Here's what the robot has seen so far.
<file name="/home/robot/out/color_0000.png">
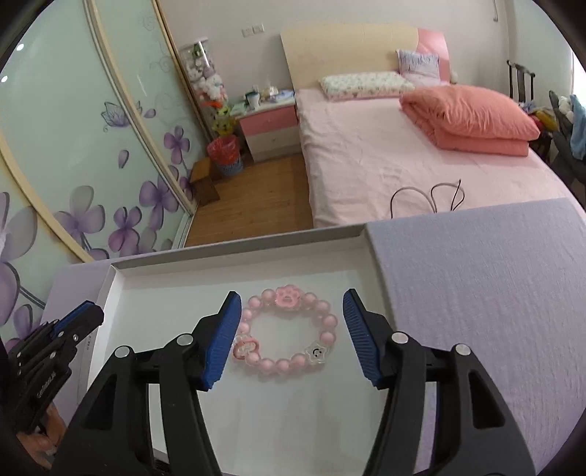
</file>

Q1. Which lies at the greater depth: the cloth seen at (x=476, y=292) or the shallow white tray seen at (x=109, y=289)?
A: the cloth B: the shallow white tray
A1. B: the shallow white tray

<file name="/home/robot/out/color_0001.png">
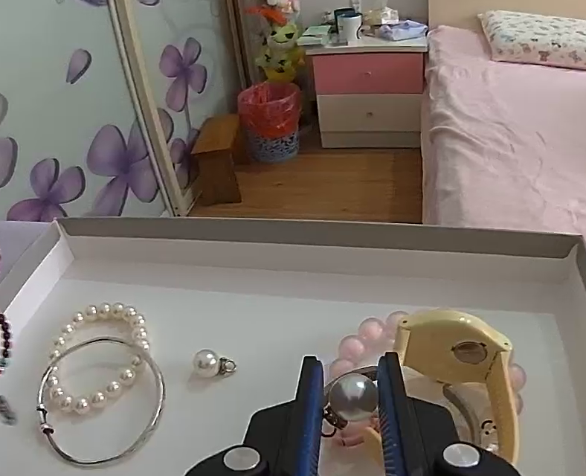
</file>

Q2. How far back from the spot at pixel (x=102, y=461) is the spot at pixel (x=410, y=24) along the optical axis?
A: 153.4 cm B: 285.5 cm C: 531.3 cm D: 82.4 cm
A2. A: 153.4 cm

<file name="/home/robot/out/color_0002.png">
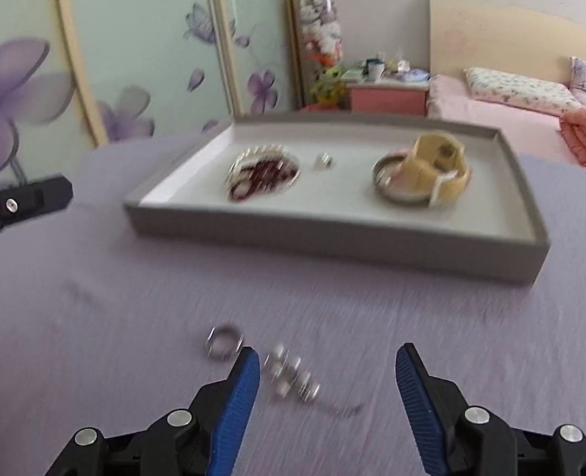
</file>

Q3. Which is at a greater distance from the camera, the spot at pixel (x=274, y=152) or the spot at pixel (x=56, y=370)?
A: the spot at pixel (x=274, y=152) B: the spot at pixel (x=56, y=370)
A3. A: the spot at pixel (x=274, y=152)

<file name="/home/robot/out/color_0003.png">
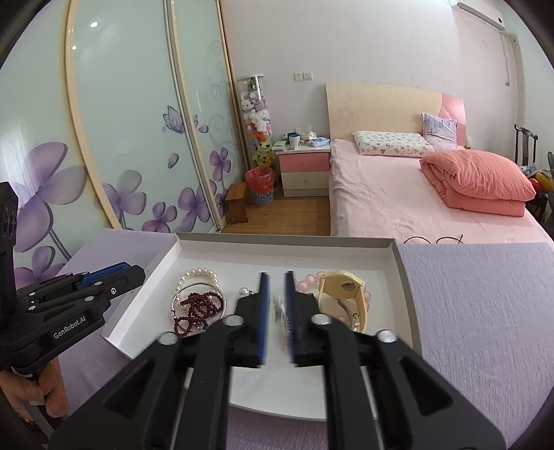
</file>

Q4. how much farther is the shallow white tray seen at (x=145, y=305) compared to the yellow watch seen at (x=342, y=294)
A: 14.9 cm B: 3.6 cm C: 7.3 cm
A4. B: 3.6 cm

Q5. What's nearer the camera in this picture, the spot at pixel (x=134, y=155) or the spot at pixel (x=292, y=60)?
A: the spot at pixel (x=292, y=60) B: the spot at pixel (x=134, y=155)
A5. B: the spot at pixel (x=134, y=155)

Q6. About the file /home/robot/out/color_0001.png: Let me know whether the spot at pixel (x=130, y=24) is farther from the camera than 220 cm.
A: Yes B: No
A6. B: No

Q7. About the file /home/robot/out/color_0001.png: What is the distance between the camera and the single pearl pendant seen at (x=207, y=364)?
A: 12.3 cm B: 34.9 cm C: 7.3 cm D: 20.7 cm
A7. D: 20.7 cm

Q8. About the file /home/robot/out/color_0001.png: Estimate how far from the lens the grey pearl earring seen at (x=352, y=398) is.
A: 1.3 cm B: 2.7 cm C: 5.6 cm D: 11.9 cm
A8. D: 11.9 cm

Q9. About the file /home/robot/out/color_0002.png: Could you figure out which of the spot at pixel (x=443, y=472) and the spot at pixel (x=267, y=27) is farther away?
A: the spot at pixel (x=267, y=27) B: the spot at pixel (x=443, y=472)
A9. A: the spot at pixel (x=267, y=27)

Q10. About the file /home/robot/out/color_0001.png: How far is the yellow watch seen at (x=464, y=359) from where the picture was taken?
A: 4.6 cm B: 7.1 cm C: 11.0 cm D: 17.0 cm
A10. D: 17.0 cm

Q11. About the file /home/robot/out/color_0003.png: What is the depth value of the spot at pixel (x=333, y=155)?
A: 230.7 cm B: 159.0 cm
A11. B: 159.0 cm

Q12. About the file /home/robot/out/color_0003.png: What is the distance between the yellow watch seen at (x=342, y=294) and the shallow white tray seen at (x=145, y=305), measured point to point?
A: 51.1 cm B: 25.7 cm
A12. B: 25.7 cm

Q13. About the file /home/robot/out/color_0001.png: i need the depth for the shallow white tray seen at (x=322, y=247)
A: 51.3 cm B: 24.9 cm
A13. B: 24.9 cm

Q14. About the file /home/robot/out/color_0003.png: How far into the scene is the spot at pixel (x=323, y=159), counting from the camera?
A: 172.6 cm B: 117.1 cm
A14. A: 172.6 cm

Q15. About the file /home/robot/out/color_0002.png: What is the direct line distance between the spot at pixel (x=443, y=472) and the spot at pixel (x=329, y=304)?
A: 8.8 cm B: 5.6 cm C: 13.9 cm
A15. C: 13.9 cm

